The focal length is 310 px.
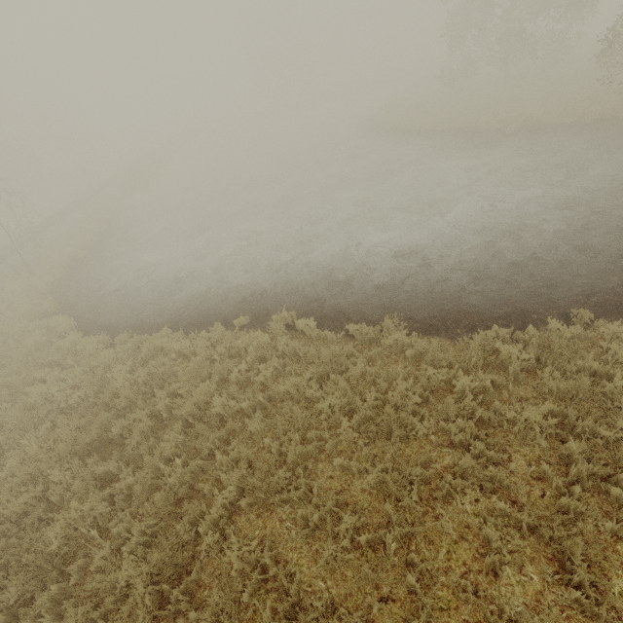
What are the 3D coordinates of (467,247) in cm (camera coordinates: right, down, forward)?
(453, -185, 903)

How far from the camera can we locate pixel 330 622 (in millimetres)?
3662

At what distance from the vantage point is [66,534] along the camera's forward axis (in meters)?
5.20

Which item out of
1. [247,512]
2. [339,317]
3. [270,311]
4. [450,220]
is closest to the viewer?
[247,512]

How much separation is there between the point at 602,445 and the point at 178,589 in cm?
604

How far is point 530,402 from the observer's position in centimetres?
499

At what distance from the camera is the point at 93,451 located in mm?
6480

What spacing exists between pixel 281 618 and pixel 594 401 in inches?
210

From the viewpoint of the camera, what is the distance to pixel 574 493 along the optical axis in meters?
3.90

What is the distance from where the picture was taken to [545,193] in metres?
10.4

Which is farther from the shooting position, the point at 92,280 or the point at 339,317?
the point at 92,280

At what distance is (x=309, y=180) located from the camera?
60.7 feet

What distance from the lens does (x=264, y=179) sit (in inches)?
838

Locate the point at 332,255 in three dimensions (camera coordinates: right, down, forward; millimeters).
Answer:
(718, -1919, 10680)

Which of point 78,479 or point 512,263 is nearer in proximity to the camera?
point 78,479

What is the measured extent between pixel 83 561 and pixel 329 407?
440cm

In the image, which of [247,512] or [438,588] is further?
[247,512]

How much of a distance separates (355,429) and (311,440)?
2.58 feet

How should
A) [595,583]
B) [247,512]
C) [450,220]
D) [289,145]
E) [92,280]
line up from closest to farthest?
[595,583], [247,512], [450,220], [92,280], [289,145]

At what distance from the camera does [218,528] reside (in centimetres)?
474
